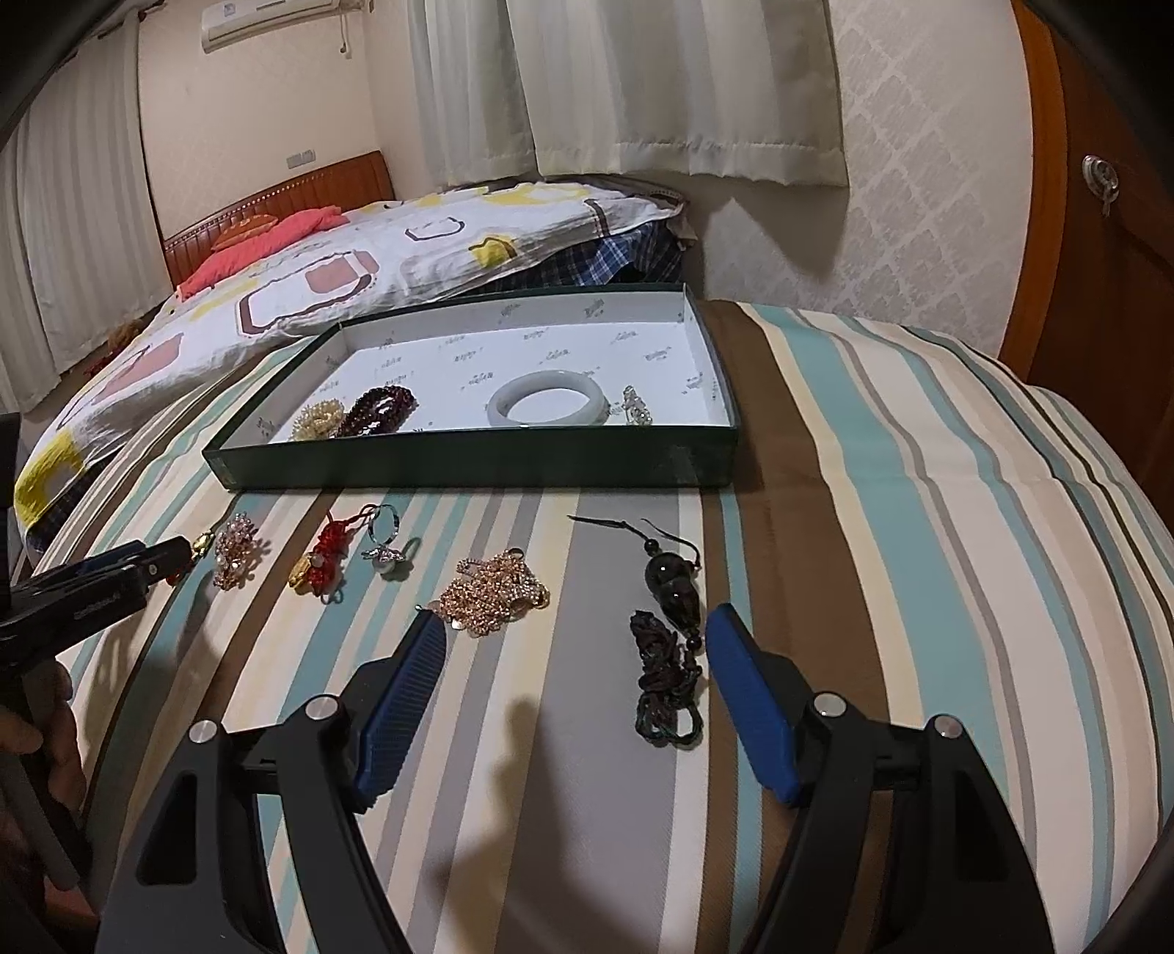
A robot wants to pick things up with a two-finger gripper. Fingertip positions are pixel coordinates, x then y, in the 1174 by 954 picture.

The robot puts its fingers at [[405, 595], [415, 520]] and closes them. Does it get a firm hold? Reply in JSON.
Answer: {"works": false, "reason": "slips"}

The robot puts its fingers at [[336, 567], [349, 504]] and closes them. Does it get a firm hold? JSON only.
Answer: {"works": false, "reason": "misses"}

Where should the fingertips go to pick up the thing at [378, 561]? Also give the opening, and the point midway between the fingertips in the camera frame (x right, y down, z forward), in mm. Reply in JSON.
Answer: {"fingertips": [[368, 546], [409, 580]], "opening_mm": 35, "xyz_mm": [-84, 27, 192]}

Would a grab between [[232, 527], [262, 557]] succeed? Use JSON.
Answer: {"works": true}

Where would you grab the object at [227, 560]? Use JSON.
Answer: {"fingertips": [[205, 564], [269, 520]]}

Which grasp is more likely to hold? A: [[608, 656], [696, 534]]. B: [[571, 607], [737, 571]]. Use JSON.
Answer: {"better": "B", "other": "slips"}

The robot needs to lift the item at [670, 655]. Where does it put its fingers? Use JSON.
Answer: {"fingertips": [[583, 619], [740, 596]]}

